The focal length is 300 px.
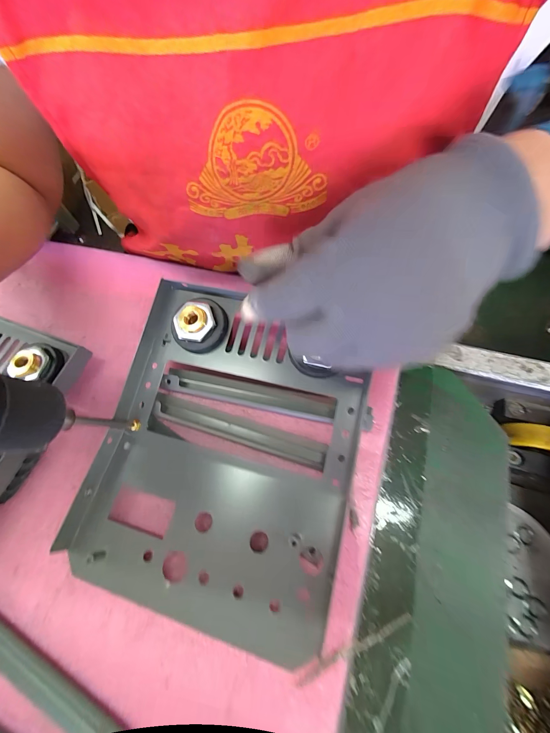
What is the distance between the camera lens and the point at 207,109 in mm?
148

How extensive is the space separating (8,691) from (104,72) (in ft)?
1.055

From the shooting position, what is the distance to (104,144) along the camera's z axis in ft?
0.554

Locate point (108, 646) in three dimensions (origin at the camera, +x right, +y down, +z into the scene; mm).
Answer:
(-91, 153, 163)

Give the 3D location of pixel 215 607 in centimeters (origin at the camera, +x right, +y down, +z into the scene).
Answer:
(-3.1, 12.6, 15.7)

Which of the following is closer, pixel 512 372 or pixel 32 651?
pixel 32 651

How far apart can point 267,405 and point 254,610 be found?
0.114 metres

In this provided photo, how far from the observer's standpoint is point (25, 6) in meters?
0.134

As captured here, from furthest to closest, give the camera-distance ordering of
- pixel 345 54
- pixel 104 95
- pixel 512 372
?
1. pixel 512 372
2. pixel 104 95
3. pixel 345 54

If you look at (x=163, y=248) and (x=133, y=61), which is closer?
(x=133, y=61)

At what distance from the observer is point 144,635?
16.4 cm

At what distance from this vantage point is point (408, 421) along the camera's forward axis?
7.97 inches

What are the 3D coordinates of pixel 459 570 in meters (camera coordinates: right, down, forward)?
(0.102, 0.113, 0.166)

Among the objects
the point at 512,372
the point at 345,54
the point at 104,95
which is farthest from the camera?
the point at 512,372

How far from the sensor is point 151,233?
20.9 cm

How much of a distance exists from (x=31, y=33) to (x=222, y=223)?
11.7 cm

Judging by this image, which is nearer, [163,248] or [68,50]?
[68,50]

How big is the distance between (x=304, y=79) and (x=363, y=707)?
0.301m

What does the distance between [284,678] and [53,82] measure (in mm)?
330

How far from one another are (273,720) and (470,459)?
172mm

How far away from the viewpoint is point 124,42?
0.138m

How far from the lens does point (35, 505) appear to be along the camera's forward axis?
19.8 centimetres

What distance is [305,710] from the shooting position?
0.146 meters
